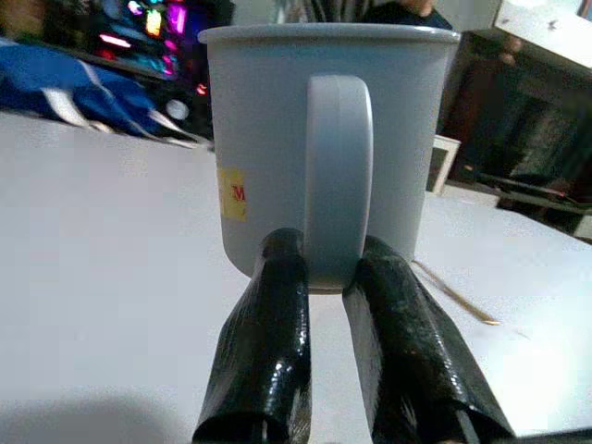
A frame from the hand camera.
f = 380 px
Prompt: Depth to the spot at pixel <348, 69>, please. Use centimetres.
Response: The spot at pixel <348, 69> sits about 9.5 cm away.

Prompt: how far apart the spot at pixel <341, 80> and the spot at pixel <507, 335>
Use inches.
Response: Looks like 15.1 in.

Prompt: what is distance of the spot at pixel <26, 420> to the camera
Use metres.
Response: That's 0.173 m.

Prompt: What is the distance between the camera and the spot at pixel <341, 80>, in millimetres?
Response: I'd say 89 mm.

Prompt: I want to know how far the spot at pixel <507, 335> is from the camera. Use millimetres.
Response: Around 377 mm.

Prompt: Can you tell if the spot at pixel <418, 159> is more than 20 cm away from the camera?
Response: no

